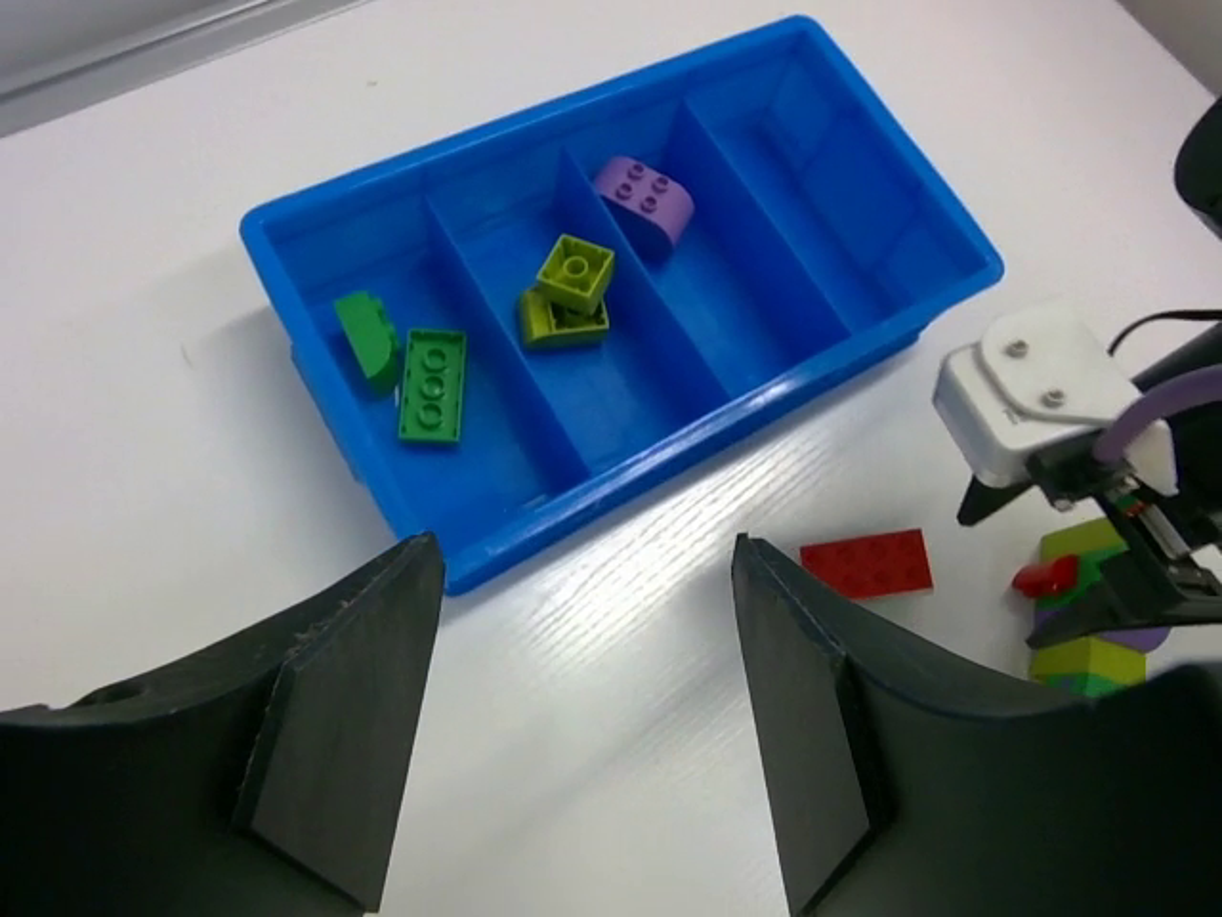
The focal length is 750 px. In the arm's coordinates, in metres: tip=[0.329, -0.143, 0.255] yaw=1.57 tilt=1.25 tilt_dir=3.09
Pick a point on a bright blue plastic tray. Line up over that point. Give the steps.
Bright blue plastic tray: at (825, 247)
Where the gripper would land: (540, 676)
Offset right in the picture ≈ 0.178 m
Offset up in the picture ≈ 0.269 m
Picture right, in the arm's axes = (cos(yaw), sin(yaw)) = (cos(1.57), sin(1.57)) = (0.001, 1.000)
Picture up, in the arm's axes = (-sin(yaw), cos(yaw)) = (-1.000, 0.001)
Move = offset right × picture right + offset up × picture up = 0.178 × (0.001, 1.000) + 0.269 × (-1.000, 0.001) = (-0.269, 0.178) m
Goal = tip + move = (0.329, -0.143) + (-0.269, 0.178) = (0.060, 0.035) m
Distance to move = √((-0.269)² + 0.178²) = 0.323 m
Already lined up (within 0.02 m)? 0.323 ≥ 0.02, so no
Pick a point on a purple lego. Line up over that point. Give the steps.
Purple lego: at (652, 205)
Where the gripper would land: (540, 676)
Offset right in the picture ≈ 0.054 m
Offset up in the picture ≈ 0.254 m
Picture right, in the arm's axes = (cos(yaw), sin(yaw)) = (cos(1.57), sin(1.57)) = (0.001, 1.000)
Picture up, in the arm's axes = (-sin(yaw), cos(yaw)) = (-1.000, 0.001)
Move = offset right × picture right + offset up × picture up = 0.054 × (0.001, 1.000) + 0.254 × (-1.000, 0.001) = (-0.254, 0.054) m
Goal = tip + move = (0.329, -0.143) + (-0.254, 0.054) = (0.075, -0.089) m
Distance to move = √((-0.254)² + 0.054²) = 0.260 m
Already lined up (within 0.02 m)? 0.260 ≥ 0.02, so no
